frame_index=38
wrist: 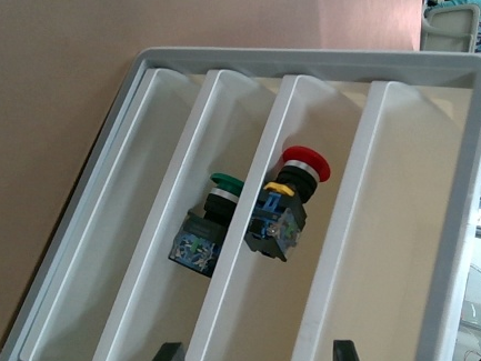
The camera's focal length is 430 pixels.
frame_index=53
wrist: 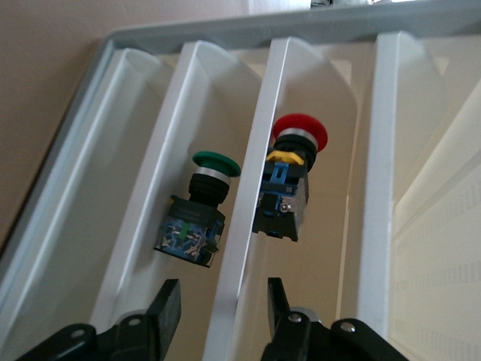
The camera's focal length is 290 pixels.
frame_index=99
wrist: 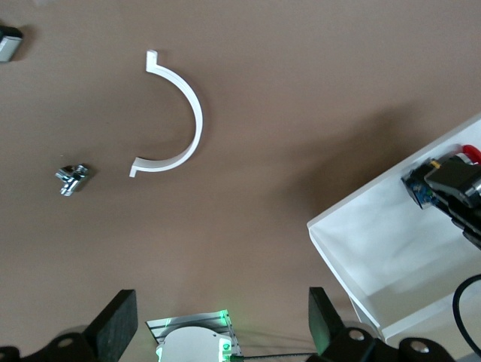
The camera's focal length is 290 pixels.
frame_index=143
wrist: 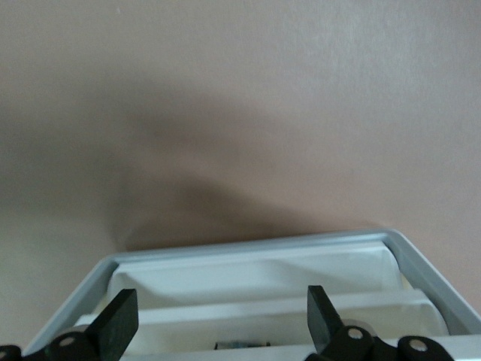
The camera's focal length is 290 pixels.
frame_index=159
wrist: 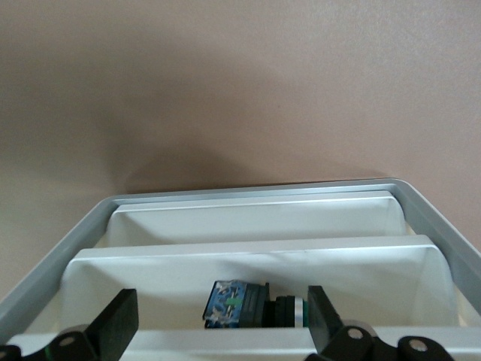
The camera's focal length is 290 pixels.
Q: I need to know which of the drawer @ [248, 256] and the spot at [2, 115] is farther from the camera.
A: spot at [2, 115]
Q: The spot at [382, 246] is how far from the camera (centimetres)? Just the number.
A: 18.4
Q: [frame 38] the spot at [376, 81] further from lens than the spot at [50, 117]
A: Nope.
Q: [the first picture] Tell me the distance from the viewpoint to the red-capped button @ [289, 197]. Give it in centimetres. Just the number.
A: 28.5
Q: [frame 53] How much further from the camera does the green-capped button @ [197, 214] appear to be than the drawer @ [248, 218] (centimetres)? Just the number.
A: 4.1
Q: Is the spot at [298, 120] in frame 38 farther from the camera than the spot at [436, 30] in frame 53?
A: Yep.
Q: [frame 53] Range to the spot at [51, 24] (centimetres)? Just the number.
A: 20.0
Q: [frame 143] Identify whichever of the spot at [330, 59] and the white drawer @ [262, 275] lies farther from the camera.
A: white drawer @ [262, 275]
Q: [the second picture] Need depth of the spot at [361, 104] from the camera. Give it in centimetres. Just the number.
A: 20.6
